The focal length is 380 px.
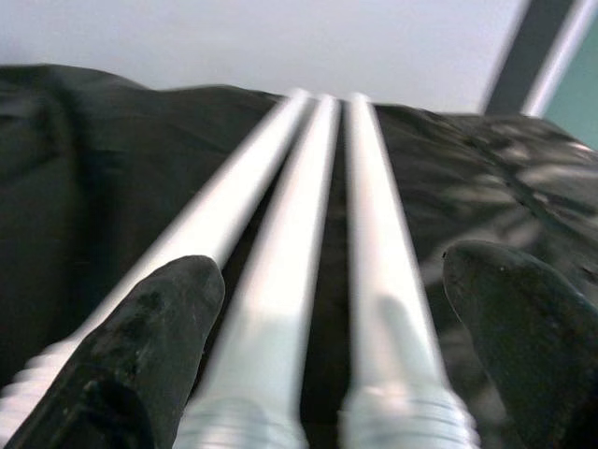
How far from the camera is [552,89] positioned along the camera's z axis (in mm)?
412

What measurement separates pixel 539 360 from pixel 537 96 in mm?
442

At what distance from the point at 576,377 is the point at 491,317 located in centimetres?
2.1

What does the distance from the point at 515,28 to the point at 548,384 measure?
0.43 metres

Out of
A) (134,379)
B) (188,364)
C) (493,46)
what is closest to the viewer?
(134,379)

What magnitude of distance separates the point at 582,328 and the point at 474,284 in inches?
1.03

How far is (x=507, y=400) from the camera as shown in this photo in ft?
0.24

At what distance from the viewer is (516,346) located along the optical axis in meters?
0.07

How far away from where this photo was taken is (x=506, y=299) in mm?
74

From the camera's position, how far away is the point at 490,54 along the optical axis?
39.4 centimetres

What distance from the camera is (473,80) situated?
402mm

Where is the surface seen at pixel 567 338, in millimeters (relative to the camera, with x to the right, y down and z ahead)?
(43, 19, 60)

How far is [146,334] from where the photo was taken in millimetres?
64

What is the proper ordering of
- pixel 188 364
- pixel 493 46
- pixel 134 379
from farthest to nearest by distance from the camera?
pixel 493 46 > pixel 188 364 > pixel 134 379

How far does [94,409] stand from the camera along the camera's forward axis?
0.181ft

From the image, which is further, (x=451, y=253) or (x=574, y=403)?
(x=451, y=253)

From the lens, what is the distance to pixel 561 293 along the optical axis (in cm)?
6.8

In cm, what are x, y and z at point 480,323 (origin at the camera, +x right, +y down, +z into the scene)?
(4.0, 2.3, 8.3)

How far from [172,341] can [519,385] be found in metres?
0.07

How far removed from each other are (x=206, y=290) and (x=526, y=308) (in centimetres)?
6.8

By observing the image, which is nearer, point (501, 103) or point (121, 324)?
point (121, 324)

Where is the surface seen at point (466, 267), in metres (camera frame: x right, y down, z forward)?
(0.040, 0.012, 0.090)

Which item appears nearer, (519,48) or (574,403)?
(574,403)
